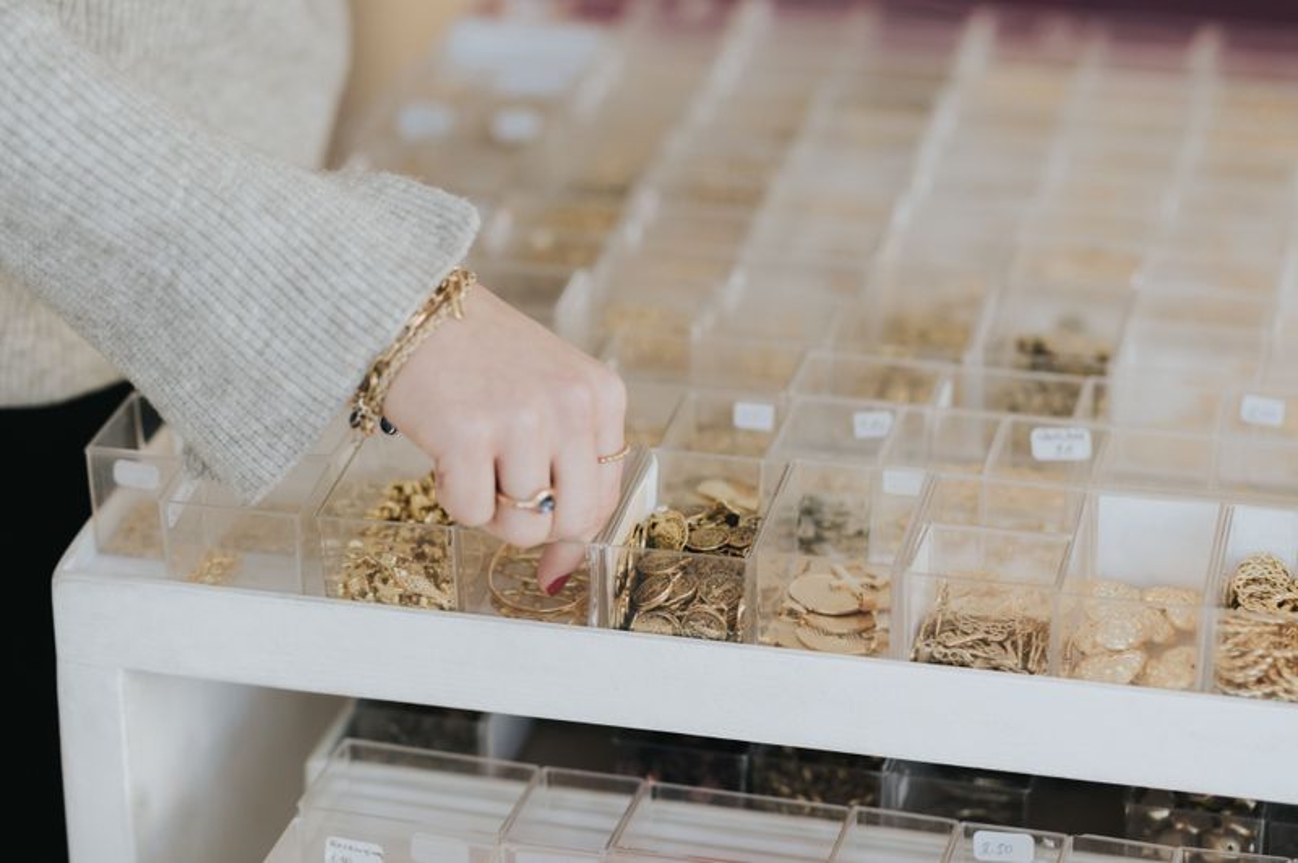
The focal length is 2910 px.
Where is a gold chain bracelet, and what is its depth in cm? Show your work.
Position in the image: (406, 349)
Edges: (351, 425), (466, 270)
Span in pixels = √((466 - 351)² + (425 - 270)²) = 193 px
True span ≈ 6.8 cm
Distance = focal length · true span / span in pixels = 2910 · 6.8 / 193 = 102.5 cm
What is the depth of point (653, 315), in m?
1.336
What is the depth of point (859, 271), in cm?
140.4
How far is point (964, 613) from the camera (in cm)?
107.5
